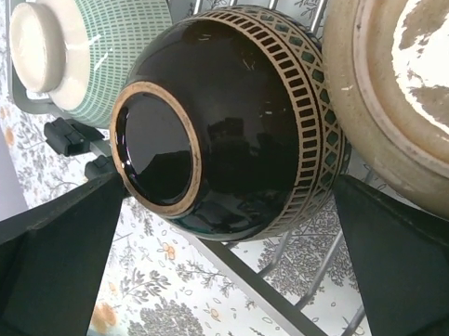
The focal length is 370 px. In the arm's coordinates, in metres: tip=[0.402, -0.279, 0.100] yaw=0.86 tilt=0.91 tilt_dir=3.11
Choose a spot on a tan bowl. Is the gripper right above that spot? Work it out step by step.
Tan bowl: pixel (429, 36)
Going straight down, the gripper lands at: (228, 181)
Offset right in the image ≈ 0.074 m
Offset up in the image ≈ 0.054 m
Image right, in the arm's axes = (cos(yaw), sin(yaw)) = (cos(0.86), sin(0.86)) = (0.652, 0.758)
Image up, in the arm's axes = (-sin(yaw), cos(yaw)) = (-0.758, 0.652)
Move = offset right × image right + offset up × image up = 0.074 × (0.652, 0.758) + 0.054 × (-0.758, 0.652) = (0.007, 0.091) m
New position = tip + move = (0.402, -0.279) + (0.007, 0.091) = (0.409, -0.188) m
Length of the move = √(0.007² + 0.091²) = 0.091 m
Lined up (within 0.02 m)? 0.091 ≥ 0.02, so no
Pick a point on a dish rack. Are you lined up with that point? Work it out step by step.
Dish rack: pixel (287, 315)
Going straight down, the gripper lands at: (228, 181)
Offset right in the image ≈ 0.019 m
Offset up in the image ≈ -0.064 m
Image right, in the arm's axes = (cos(yaw), sin(yaw)) = (cos(0.86), sin(0.86)) = (0.652, 0.758)
Image up, in the arm's axes = (-sin(yaw), cos(yaw)) = (-0.758, 0.652)
Move = offset right × image right + offset up × image up = 0.019 × (0.652, 0.758) + (-0.064) × (-0.758, 0.652) = (0.061, -0.027) m
New position = tip + move = (0.402, -0.279) + (0.061, -0.027) = (0.463, -0.306) m
Length of the move = √(0.061² + (-0.027)²) = 0.067 m
Lined up (within 0.02 m)? 0.067 ≥ 0.02, so no
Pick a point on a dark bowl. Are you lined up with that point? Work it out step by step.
Dark bowl: pixel (230, 144)
Going straight down, the gripper lands at: (228, 181)
Offset right in the image ≈ 0.016 m
Offset up in the image ≈ 0.022 m
Image right, in the arm's axes = (cos(yaw), sin(yaw)) = (cos(0.86), sin(0.86)) = (0.652, 0.758)
Image up, in the arm's axes = (-sin(yaw), cos(yaw)) = (-0.758, 0.652)
Move = offset right × image right + offset up × image up = 0.016 × (0.652, 0.758) + 0.022 × (-0.758, 0.652) = (-0.006, 0.026) m
New position = tip + move = (0.402, -0.279) + (-0.006, 0.026) = (0.396, -0.253) m
Length of the move = √((-0.006)² + 0.026²) = 0.027 m
Lined up (within 0.02 m)? 0.027 ≥ 0.02, so no
